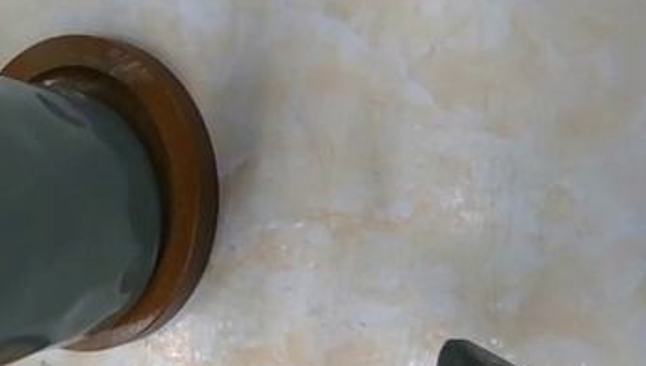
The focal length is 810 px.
How much deeper does the point at column 216, row 294 sit in the image than the point at column 490, row 36? (in centimetres)
roughly 3.6 centimeters

Along the viewing direction, how far away is the point at column 555, row 151? (in centimetres)
roughly 21.7 centimeters

How far apart, point to point, are the point at column 533, row 119 and the point at column 490, row 36? (in centimetres)
roughly 2.5 centimeters

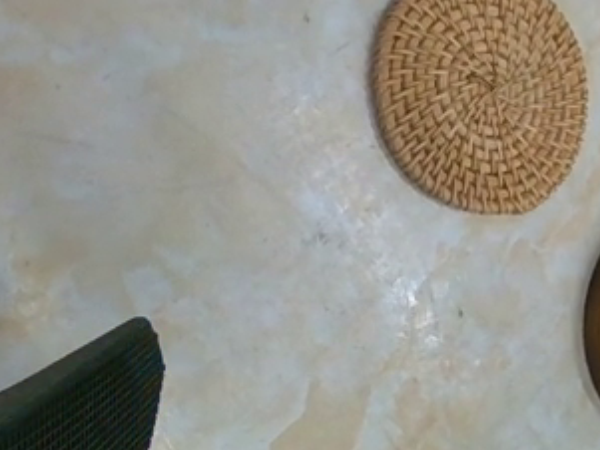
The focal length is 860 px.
How much deeper does the point at column 238, row 341 sit in the image than the point at column 124, row 437? (in centimetres)
roughly 16.3 centimeters

Along the viewing direction, how far away is the point at column 130, row 160? (in centimetres)
roughly 28.3 centimeters

How far apart, point to point, are the point at column 118, row 40 and the point at column 130, row 160? (in centimetres)
roughly 3.8 centimeters

